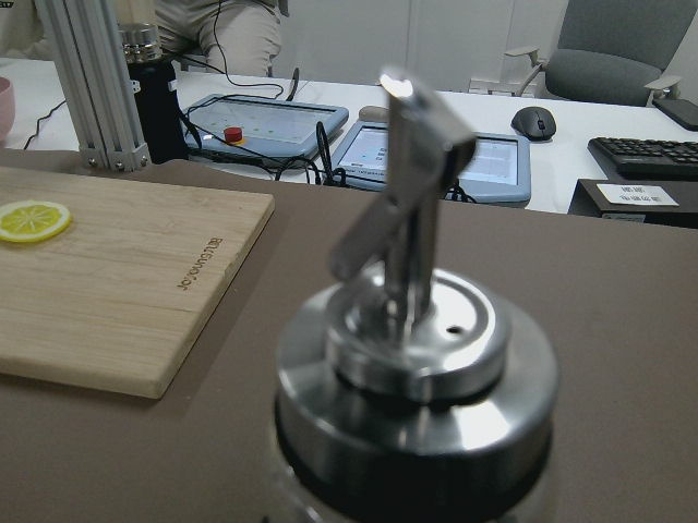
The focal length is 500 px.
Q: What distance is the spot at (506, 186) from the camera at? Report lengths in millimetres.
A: Around 697 millimetres
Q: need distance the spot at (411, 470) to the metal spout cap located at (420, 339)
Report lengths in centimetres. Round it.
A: Around 4 centimetres
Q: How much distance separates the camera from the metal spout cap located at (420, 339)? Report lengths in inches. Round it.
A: Around 6 inches
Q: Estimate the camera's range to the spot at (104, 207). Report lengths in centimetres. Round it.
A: Around 47 centimetres
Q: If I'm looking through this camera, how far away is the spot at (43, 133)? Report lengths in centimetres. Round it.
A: Around 92 centimetres
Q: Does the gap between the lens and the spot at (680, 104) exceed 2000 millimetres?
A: No
